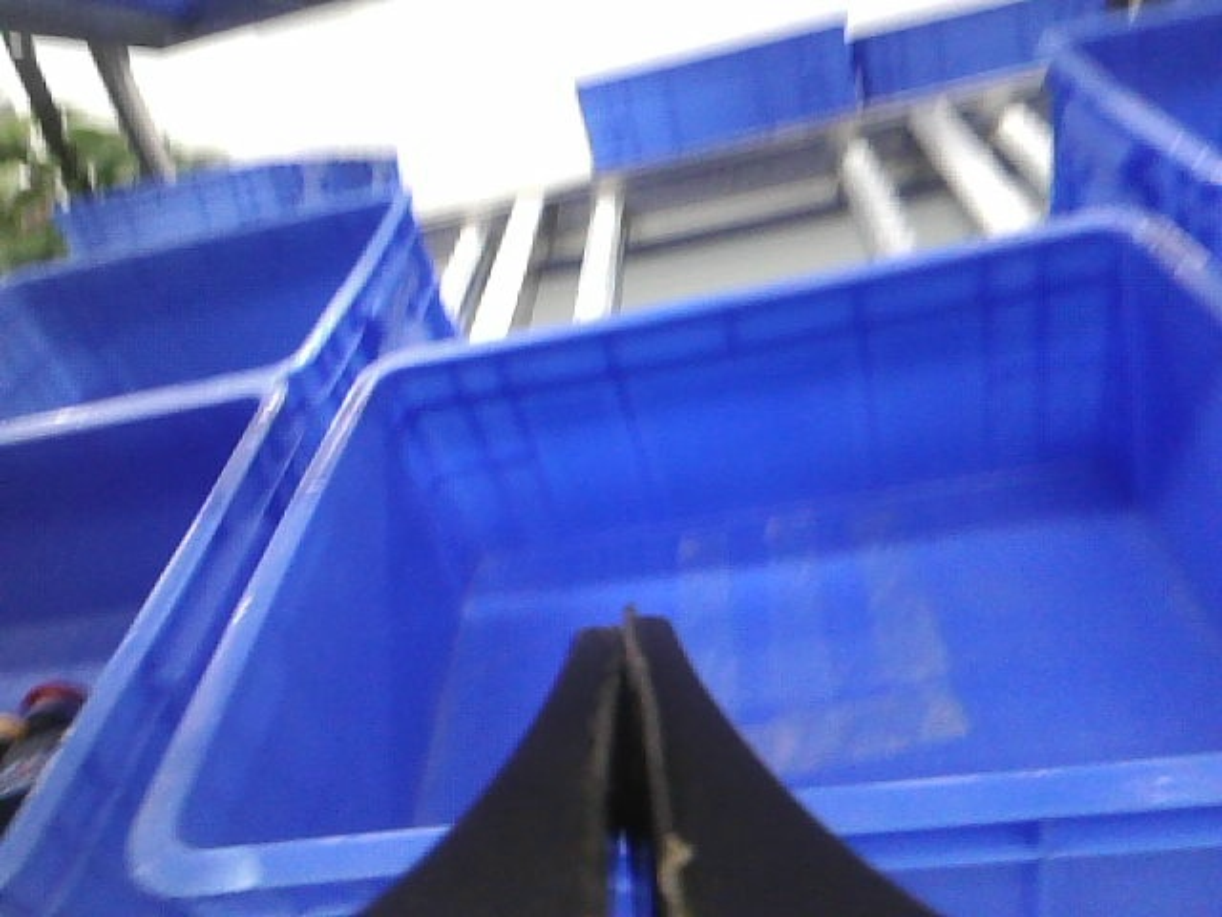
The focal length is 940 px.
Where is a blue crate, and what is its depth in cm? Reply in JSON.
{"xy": [694, 106], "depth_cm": 150.1}
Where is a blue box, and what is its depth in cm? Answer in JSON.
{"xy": [1110, 144], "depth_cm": 61.8}
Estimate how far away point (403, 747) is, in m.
0.490
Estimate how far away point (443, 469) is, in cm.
58.7
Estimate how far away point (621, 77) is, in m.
1.504
